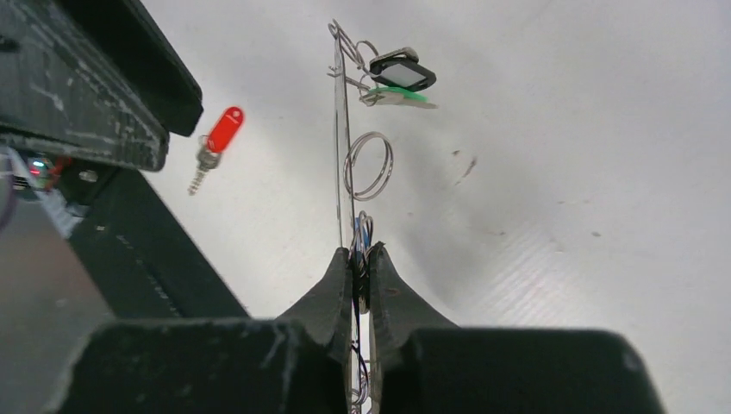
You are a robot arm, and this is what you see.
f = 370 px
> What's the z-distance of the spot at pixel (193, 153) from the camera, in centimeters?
Estimated at 36.2 cm.
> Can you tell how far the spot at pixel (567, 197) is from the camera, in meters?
It's 0.270 m away.
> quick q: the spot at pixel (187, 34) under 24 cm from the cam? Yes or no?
no
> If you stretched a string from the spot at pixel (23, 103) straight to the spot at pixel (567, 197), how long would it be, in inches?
roughly 11.5 in
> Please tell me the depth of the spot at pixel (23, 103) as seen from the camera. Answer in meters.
Roughly 0.080 m from the viewpoint.
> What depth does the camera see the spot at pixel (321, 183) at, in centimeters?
Maybe 32.4 cm.
